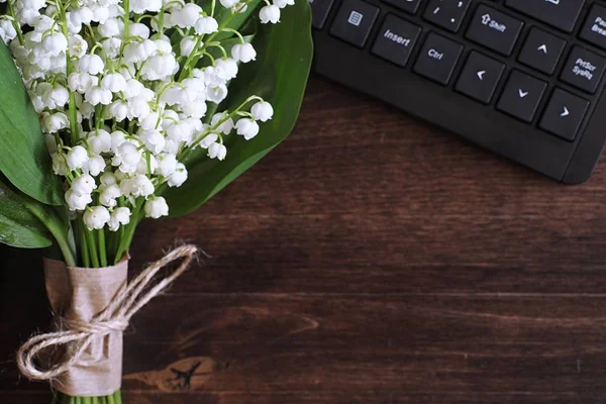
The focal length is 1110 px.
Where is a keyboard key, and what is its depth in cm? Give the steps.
Location: (494, 29)
Edge pixels: (472, 20), (516, 39)
Size in the image = sqrt((516 - 472)**2 + (39 - 20)**2) = 48 px
True size ~ 1.8 cm
Distance = focal length * true size / size in the image = 1110 * 1.8 / 48 = 41.6 cm
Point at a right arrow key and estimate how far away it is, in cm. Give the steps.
Location: (564, 114)
Edge pixels: (556, 134), (572, 94)
Size in the image = sqrt((572 - 556)**2 + (134 - 94)**2) = 43 px
True size ~ 1.6 cm
Distance = focal length * true size / size in the image = 1110 * 1.6 / 43 = 41.3 cm
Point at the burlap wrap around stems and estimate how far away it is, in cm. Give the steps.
Location: (81, 309)
Edge pixels: (81, 268), (95, 395)
Size in the image = sqrt((95 - 81)**2 + (395 - 268)**2) = 128 px
True size ~ 4.6 cm
Distance = focal length * true size / size in the image = 1110 * 4.6 / 128 = 39.9 cm
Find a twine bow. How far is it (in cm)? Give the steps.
Location: (102, 320)
Edge pixels: (23, 375), (197, 249)
Size in the image = sqrt((197 - 23)**2 + (375 - 249)**2) = 215 px
True size ~ 7.6 cm
Distance = focal length * true size / size in the image = 1110 * 7.6 / 215 = 39.2 cm
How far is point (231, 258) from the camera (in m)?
0.435
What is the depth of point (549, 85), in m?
0.415
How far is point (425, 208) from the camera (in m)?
0.433
